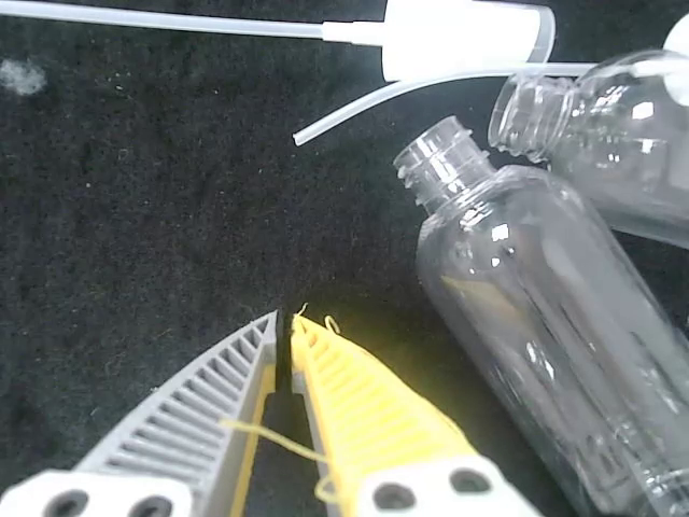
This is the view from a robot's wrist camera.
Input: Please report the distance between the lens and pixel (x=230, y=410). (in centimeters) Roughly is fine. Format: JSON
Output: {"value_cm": 10}
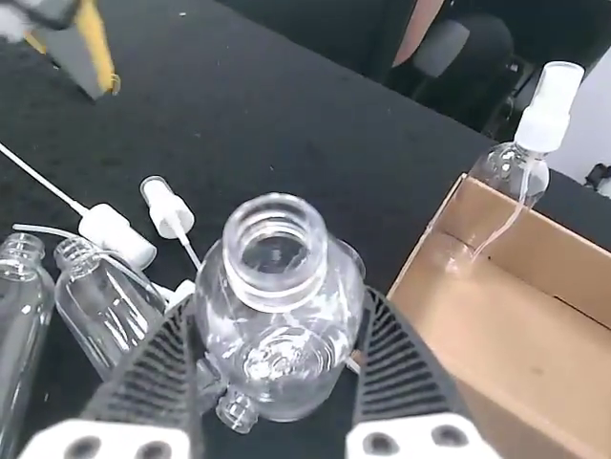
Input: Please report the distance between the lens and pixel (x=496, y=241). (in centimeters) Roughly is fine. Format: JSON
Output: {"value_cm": 30}
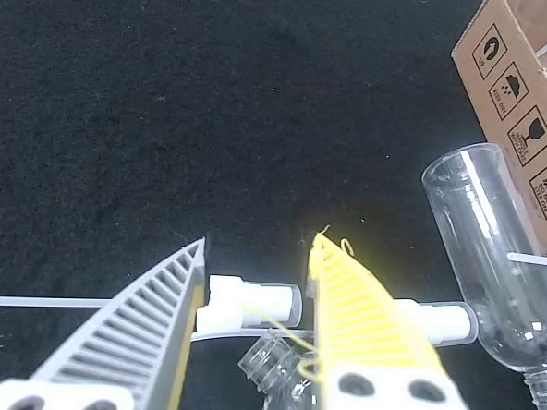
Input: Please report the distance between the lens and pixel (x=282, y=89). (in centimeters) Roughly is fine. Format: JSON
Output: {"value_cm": 34}
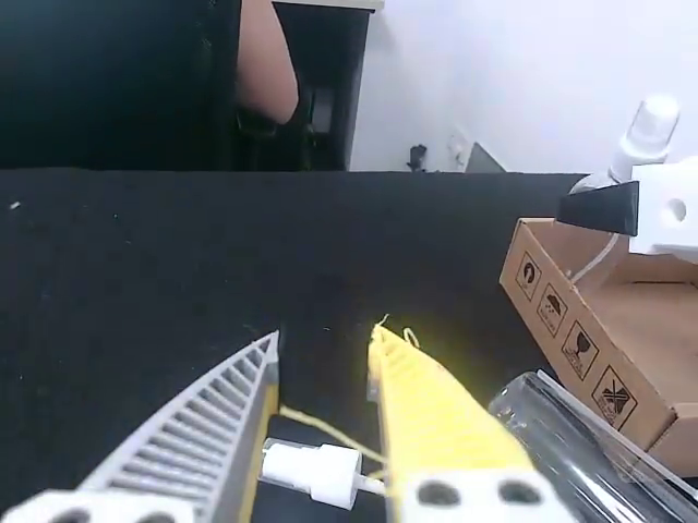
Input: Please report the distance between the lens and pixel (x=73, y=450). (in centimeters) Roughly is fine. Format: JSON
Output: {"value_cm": 27}
